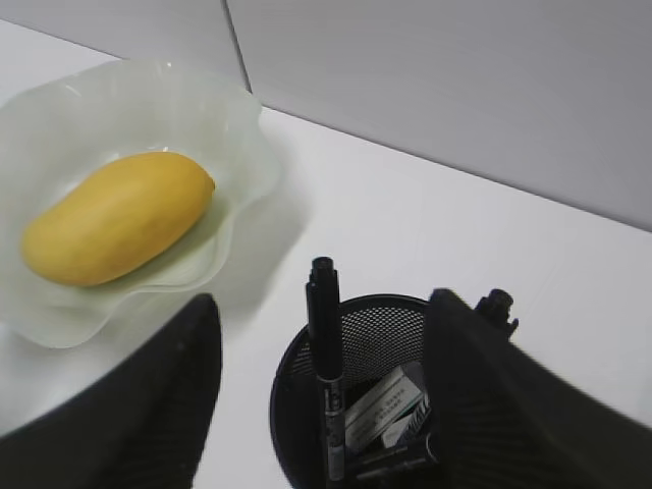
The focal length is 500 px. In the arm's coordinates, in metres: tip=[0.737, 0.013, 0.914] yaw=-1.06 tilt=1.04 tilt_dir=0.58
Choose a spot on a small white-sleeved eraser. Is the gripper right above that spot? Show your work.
Small white-sleeved eraser: pixel (386, 409)
Where the gripper would land: (335, 376)
Gap right in the picture ≈ 0.015 m
Gap up in the picture ≈ 0.009 m, ignoring height (the point only appears below the landing spot because of the viewpoint)
Picture right, in the arm's axes = (cos(yaw), sin(yaw)) = (cos(-1.06), sin(-1.06)) = (0.489, -0.872)
Picture up, in the arm's axes = (-sin(yaw), cos(yaw)) = (0.872, 0.489)
Move = gap right × picture right + gap up × picture up = 0.015 × (0.489, -0.872) + 0.009 × (0.872, 0.489) = (0.015, -0.009) m
Target = tip + move = (0.737, 0.013) + (0.015, -0.009) = (0.752, 0.004) m
Length of the move = √(0.015² + (-0.009)²) = 0.017 m
Lined up (within 0.02 m)? 0.017 < 0.02, so yes
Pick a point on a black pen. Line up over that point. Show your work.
Black pen: pixel (326, 357)
Where the gripper would land: (335, 376)
Gap right in the picture ≈ -0.003 m
Gap up in the picture ≈ 0.004 m
Picture right, in the arm's axes = (cos(yaw), sin(yaw)) = (cos(-1.06), sin(-1.06)) = (0.489, -0.872)
Picture up, in the arm's axes = (-sin(yaw), cos(yaw)) = (0.872, 0.489)
Move = gap right × picture right + gap up × picture up = -0.003 × (0.489, -0.872) + 0.004 × (0.872, 0.489) = (0.002, 0.005) m
Target = tip + move = (0.737, 0.013) + (0.002, 0.005) = (0.739, 0.018) m
Length of the move = √(0.002² + 0.005²) = 0.005 m
Lined up to begin with (within 0.02 m)? 0.005 < 0.02, so yes
